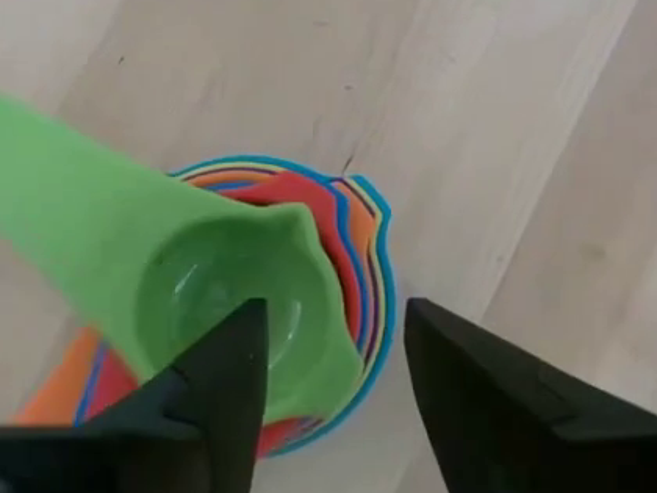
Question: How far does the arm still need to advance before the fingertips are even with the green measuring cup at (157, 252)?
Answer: 1.0 inches

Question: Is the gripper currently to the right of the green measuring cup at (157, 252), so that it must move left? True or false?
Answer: true

